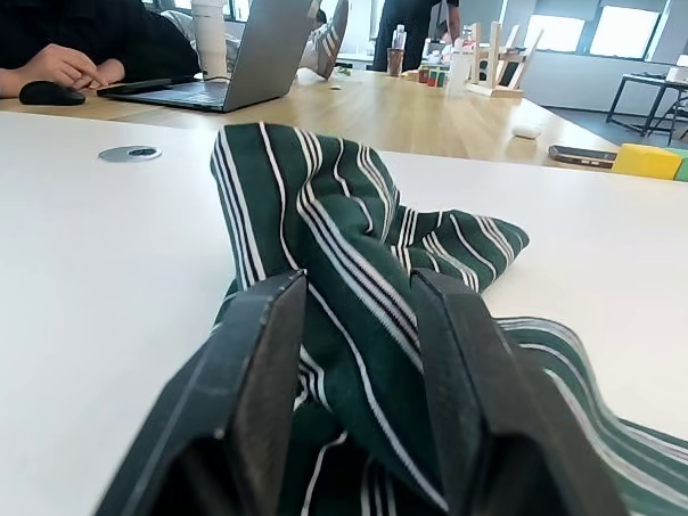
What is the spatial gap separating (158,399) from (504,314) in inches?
6.84

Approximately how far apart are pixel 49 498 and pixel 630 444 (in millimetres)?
193

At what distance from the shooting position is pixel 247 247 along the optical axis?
0.135 meters

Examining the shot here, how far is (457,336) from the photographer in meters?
0.064

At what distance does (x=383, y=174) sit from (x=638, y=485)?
16.1cm

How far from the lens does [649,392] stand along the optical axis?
146 millimetres

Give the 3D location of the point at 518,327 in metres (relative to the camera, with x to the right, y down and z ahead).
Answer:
(0.079, 0.031, 0.153)

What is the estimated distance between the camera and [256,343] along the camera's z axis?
2.50 inches

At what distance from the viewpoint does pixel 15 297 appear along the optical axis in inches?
6.84

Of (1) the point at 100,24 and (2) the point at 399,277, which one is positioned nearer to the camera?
(2) the point at 399,277

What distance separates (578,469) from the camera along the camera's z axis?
46 mm

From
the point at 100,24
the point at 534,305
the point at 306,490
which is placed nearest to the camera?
the point at 306,490

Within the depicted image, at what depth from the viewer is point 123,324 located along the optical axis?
0.164 m

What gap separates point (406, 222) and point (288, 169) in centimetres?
9.9

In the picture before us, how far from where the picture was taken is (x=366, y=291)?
0.117 metres

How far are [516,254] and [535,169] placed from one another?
26.8 centimetres

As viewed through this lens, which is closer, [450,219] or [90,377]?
[90,377]

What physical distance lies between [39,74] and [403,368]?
95.2 cm

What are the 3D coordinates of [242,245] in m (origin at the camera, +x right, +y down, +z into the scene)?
(-0.040, -0.005, 0.136)

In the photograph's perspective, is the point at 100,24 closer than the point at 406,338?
No

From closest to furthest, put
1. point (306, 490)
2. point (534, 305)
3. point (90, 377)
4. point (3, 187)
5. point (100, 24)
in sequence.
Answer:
point (306, 490) < point (90, 377) < point (534, 305) < point (3, 187) < point (100, 24)

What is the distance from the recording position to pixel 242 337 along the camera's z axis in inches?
2.54

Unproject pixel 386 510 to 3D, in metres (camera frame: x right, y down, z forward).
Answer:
(0.012, 0.071, 0.094)
